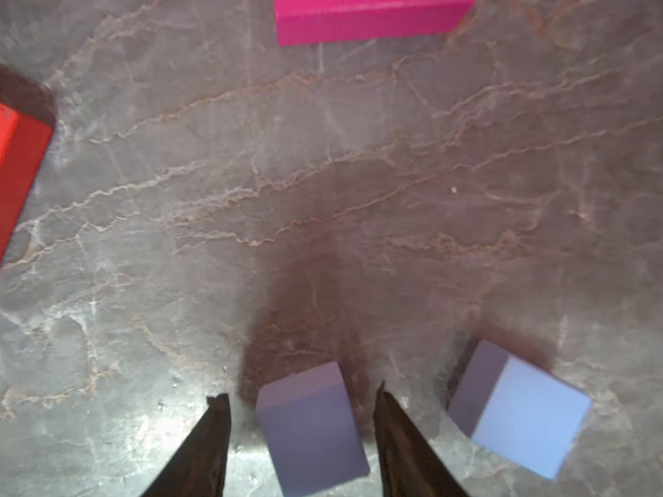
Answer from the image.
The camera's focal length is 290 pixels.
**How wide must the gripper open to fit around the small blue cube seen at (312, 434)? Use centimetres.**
Best guess: 2.8 cm.

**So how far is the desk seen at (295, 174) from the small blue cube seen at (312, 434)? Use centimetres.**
Straight line: 7.9 cm.

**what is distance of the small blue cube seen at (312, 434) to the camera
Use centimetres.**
The camera is 9.1 cm from the small blue cube seen at (312, 434).

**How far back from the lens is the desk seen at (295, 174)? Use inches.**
Looks like 4.0 in.

